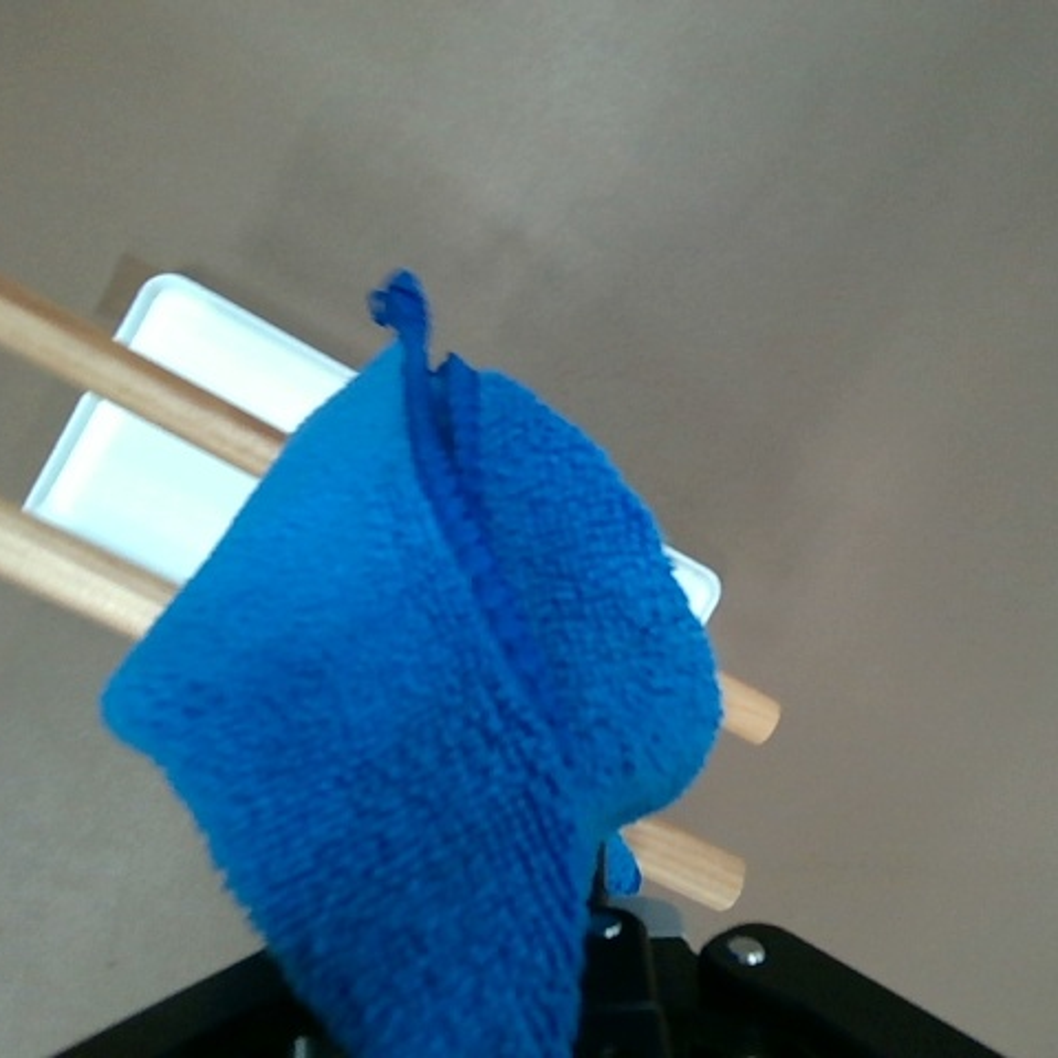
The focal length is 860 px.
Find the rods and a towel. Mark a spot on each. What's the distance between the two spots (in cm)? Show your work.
Rods: at (100, 371), depth ≈ 20.4 cm
Towel: at (417, 706), depth ≈ 9.8 cm
Difference in the image plane ≈ 11.7 cm
Depth difference = 20.4 - 9.8 = 10.6 cm
Total distance = sqrt(difference in the image plane^2 + depth difference^2) = sqrt(11.7^2 + 10.6^2) = 15.8 cm
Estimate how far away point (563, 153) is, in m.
0.321
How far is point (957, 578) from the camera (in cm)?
36.8
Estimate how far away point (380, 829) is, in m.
0.093
